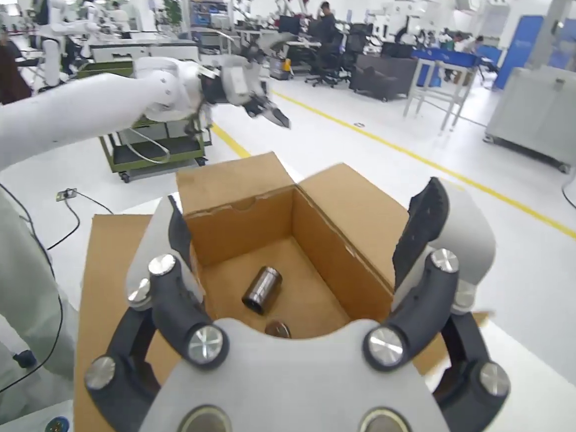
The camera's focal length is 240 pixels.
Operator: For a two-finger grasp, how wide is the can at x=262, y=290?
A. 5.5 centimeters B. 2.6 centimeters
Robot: A. 5.5 centimeters
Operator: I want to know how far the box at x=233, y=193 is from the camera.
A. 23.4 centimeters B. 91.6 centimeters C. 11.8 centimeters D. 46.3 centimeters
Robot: D. 46.3 centimeters
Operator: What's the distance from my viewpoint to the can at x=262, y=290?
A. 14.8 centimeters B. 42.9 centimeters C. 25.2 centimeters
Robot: B. 42.9 centimeters
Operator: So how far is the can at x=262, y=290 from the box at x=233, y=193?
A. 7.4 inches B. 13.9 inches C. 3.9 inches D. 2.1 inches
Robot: A. 7.4 inches
